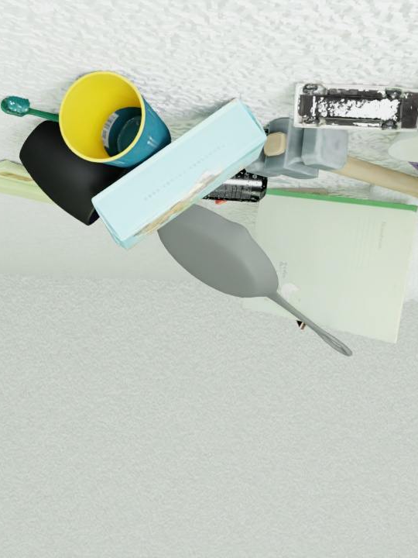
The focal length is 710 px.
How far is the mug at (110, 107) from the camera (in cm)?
66.8
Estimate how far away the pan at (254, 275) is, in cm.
95.7
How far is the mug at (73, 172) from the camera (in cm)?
77.4
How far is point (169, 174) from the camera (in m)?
0.662
